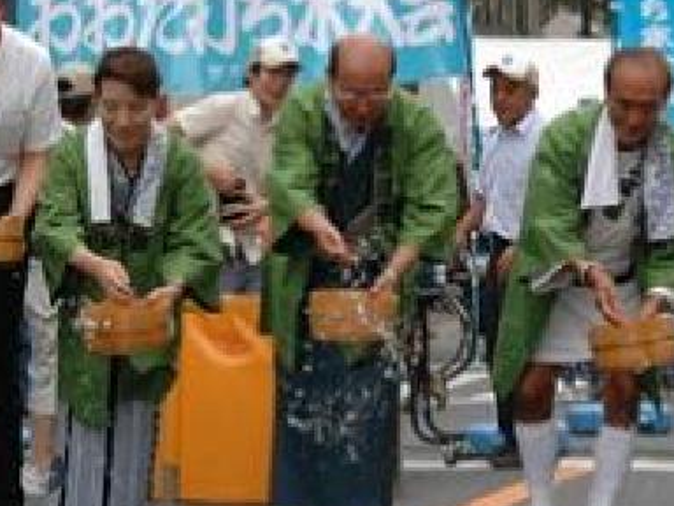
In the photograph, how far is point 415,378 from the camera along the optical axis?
1194 centimetres

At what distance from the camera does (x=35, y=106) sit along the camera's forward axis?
778 cm

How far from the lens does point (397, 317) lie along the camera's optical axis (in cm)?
792

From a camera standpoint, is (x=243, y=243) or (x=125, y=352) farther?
(x=243, y=243)

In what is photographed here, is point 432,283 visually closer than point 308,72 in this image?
Yes

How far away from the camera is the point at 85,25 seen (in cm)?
1768

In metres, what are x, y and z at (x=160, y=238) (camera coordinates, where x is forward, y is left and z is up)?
(7.77, 0.56, 0.05)

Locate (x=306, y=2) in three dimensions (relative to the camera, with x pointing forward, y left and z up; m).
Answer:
(17.53, 0.22, 1.78)

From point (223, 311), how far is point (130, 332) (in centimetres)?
238

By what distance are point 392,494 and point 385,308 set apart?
0.72 m

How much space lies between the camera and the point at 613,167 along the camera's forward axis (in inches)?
307

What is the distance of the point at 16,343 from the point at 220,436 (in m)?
2.00

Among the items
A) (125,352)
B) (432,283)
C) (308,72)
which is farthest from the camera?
(308,72)

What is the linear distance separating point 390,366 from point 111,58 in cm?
134

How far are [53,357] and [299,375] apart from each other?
8.99 ft

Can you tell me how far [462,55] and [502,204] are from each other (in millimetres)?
5658

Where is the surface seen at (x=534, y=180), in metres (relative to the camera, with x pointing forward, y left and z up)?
(7.87, -0.63, 0.23)

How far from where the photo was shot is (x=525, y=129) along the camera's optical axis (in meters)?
11.5

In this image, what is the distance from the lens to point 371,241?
313 inches

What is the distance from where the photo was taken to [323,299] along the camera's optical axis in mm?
7734

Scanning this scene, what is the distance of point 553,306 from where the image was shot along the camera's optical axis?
26.2ft

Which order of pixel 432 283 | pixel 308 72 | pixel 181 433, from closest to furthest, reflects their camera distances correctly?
pixel 181 433 → pixel 432 283 → pixel 308 72
